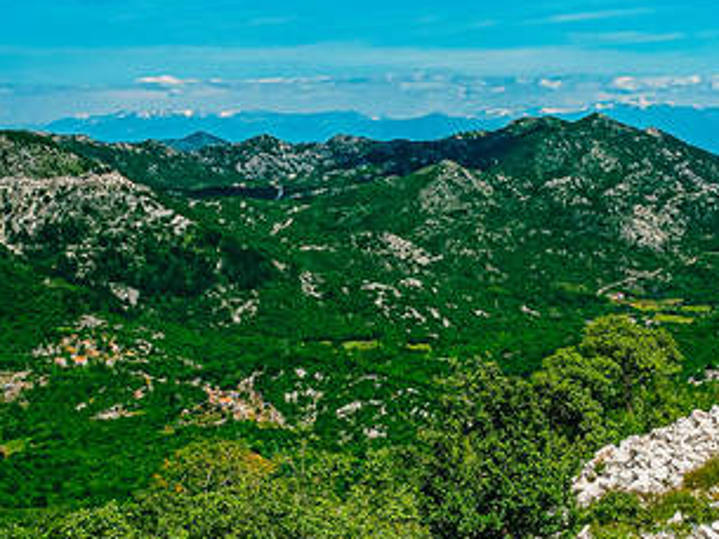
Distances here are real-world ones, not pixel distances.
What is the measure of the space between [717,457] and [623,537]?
17.0ft

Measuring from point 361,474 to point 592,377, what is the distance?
16.0 m

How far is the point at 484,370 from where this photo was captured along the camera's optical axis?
25.8 meters

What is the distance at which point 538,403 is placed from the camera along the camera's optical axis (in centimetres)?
2611

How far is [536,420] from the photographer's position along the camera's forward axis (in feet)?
77.6

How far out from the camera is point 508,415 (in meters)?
24.1

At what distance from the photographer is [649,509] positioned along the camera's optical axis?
1497 cm

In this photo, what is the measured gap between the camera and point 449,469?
703 inches

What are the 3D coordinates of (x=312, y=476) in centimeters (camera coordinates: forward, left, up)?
(2472, 130, -655)

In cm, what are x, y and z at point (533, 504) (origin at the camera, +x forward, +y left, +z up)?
(1600, -372, -506)

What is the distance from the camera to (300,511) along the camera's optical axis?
1398 cm

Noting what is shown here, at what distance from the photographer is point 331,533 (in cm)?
1275

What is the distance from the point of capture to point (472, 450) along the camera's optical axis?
1829 centimetres

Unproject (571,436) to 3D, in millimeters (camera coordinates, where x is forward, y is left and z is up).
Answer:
(26091, -7381, -5870)
